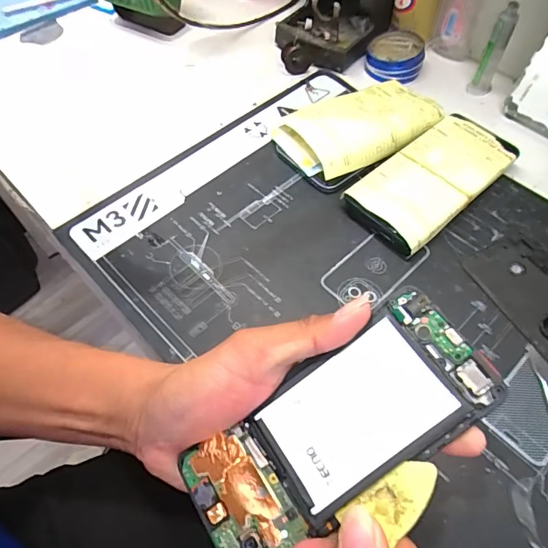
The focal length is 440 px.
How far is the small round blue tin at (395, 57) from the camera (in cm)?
50.1
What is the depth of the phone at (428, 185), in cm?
39.0
